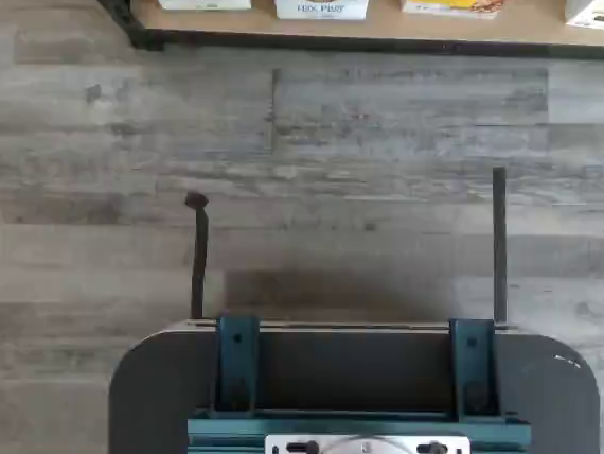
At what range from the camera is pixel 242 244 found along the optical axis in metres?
0.989

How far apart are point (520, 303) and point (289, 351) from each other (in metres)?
0.465

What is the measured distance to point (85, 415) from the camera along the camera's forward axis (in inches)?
38.92

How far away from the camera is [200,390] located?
0.661 meters

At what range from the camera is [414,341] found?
0.655m

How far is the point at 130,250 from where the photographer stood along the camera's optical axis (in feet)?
3.265

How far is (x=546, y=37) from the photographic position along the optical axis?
0.914 m

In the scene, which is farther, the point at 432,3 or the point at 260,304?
the point at 260,304

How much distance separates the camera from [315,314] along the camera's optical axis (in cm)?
98.2

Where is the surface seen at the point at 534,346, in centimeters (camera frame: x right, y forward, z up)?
(23.7, 65.1, -12.1)

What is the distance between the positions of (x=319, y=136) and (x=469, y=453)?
0.552 metres

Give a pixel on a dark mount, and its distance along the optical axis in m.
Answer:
(357,393), 0.656 m

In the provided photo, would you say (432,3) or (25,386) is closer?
(432,3)

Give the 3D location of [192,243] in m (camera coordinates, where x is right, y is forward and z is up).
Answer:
(-0.170, 0.992, -0.026)

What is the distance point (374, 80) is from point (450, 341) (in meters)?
0.491

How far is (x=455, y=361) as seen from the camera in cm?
62.7

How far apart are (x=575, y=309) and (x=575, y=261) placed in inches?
2.84

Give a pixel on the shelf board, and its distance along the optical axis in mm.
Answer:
(384, 25), 917 mm

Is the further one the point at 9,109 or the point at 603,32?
the point at 9,109
